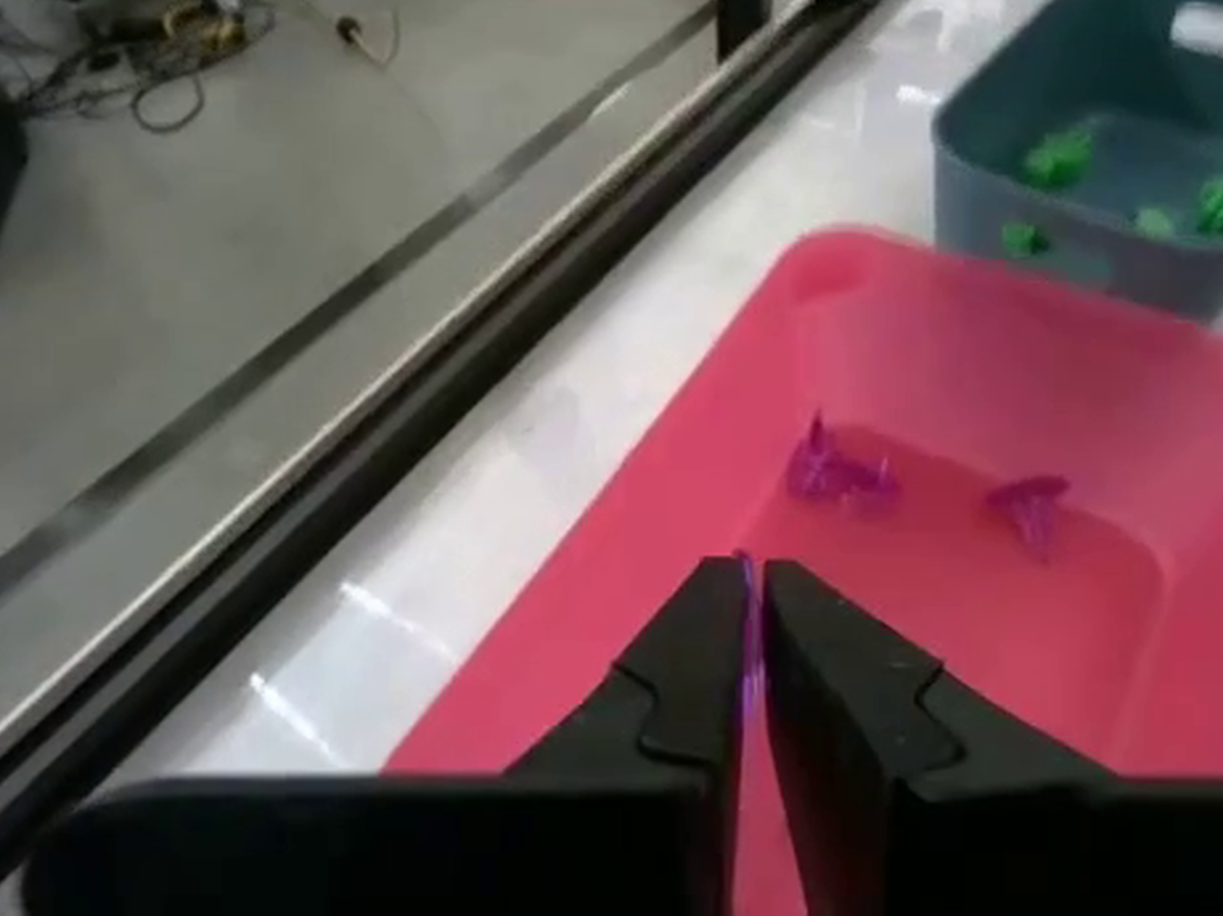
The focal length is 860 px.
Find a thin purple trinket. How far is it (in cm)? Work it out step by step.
Position in the image: (1028, 501)
Endpoints: (989, 501), (1055, 520)
Apparent size = sqrt((1055 - 989)^2 + (520 - 501)^2) = 69 px
True size ≈ 1.8 cm
Distance from the camera = focal length * true size / apparent size = 860 * 1.8 / 69 = 22.4 cm
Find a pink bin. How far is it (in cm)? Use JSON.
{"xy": [980, 374], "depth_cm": 22.9}
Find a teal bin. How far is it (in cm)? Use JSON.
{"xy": [1192, 70], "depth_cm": 32.4}
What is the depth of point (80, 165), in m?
2.03
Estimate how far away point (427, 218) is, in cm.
177.0
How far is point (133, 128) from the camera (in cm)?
211.1
